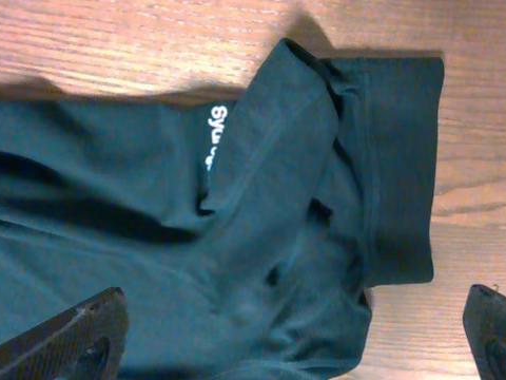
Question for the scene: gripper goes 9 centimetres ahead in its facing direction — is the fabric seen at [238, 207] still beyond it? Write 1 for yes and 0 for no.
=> 1
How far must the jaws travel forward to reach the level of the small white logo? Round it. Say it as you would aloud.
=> Nineteen centimetres
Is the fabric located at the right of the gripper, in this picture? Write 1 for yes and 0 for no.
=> 0
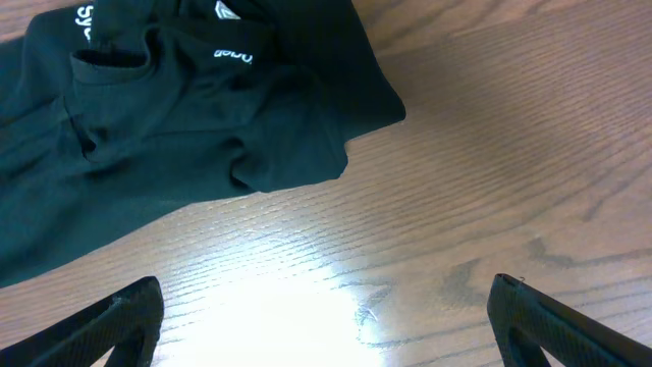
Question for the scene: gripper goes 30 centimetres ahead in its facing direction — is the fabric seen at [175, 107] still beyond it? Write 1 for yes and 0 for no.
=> 0
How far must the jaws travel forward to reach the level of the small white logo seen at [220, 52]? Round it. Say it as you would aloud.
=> Sixteen centimetres
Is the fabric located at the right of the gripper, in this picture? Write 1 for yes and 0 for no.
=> 0
